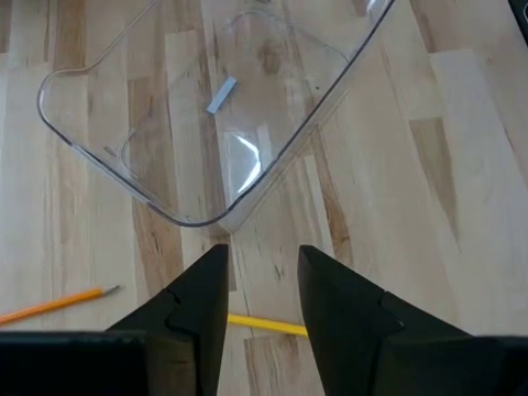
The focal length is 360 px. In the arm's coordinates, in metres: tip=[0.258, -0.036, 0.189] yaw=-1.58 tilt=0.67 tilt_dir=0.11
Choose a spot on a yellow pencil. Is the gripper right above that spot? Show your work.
Yellow pencil: pixel (261, 323)
Spot straight below the gripper: (273, 297)
Offset right in the picture ≈ -0.010 m
Offset up in the picture ≈ -0.021 m
Picture right, in the arm's axes = (cos(yaw), sin(yaw)) = (cos(-1.58), sin(-1.58)) = (-0.009, -1.000)
Picture up, in the arm's axes = (-sin(yaw), cos(yaw)) = (1.000, -0.009)
Move = offset right × picture right + offset up × picture up = -0.010 × (-0.009, -1.000) + (-0.021) × (1.000, -0.009) = (-0.021, 0.010) m
Goal = tip + move = (0.258, -0.036) + (-0.021, 0.010) = (0.237, -0.026) m
Length of the move = √((-0.021)² + 0.010²) = 0.023 m
Lined up (within 0.02 m)? 0.023 ≥ 0.02, so no
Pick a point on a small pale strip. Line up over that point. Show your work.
Small pale strip: pixel (220, 94)
Spot straight below the gripper: (273, 297)
Offset right in the picture ≈ -0.046 m
Offset up in the picture ≈ 0.202 m
Picture right, in the arm's axes = (cos(yaw), sin(yaw)) = (cos(-1.58), sin(-1.58)) = (-0.009, -1.000)
Picture up, in the arm's axes = (-sin(yaw), cos(yaw)) = (1.000, -0.009)
Move = offset right × picture right + offset up × picture up = -0.046 × (-0.009, -1.000) + 0.202 × (1.000, -0.009) = (0.202, 0.044) m
Goal = tip + move = (0.258, -0.036) + (0.202, 0.044) = (0.460, 0.008) m
Length of the move = √(0.202² + 0.044²) = 0.207 m
Lined up before moving (within 0.02 m)? 0.207 ≥ 0.02, so no
